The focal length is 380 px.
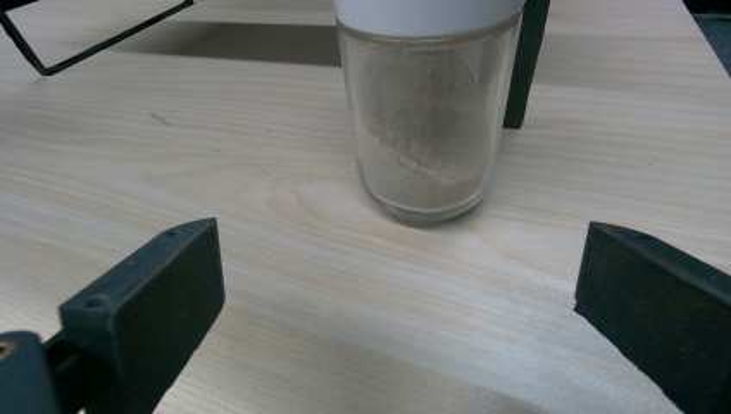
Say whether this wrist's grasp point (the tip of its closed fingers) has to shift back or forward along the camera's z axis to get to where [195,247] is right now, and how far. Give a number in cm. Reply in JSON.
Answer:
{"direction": "back", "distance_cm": 3.5}

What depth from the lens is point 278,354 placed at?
160 millimetres

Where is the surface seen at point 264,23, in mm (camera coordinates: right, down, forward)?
(-123, -226, 459)

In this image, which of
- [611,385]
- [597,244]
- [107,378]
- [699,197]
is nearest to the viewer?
[107,378]

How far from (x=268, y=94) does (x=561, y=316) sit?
0.277 m

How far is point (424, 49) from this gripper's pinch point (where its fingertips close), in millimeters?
76

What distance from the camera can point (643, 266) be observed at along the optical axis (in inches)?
2.97

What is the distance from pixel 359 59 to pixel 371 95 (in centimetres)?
1.6

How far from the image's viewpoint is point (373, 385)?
0.488ft

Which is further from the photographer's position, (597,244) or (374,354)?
(374,354)

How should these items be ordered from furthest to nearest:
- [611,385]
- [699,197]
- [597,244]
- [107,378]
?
[699,197]
[611,385]
[597,244]
[107,378]

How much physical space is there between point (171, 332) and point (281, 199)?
0.163m

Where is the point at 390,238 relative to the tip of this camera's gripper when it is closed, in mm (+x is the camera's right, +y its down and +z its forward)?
(5, 11, 90)

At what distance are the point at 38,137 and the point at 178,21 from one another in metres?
0.270

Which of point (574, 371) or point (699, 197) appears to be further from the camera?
point (699, 197)

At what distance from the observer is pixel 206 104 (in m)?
0.321

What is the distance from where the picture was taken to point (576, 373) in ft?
0.479

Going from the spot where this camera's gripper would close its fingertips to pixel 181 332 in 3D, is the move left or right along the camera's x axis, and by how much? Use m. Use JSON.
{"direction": "left", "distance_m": 0.045}

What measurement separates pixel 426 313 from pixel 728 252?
0.148m

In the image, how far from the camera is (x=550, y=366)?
0.489 ft

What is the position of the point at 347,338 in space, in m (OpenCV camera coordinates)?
(-0.008, 0.058, 0.164)

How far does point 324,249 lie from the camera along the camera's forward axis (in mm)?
200

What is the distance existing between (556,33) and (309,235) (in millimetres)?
334

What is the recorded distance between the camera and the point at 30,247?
21.3 centimetres

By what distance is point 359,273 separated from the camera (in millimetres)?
188

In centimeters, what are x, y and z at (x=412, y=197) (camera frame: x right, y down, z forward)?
(2.5, -0.5, 19.5)

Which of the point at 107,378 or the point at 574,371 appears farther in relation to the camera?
the point at 574,371
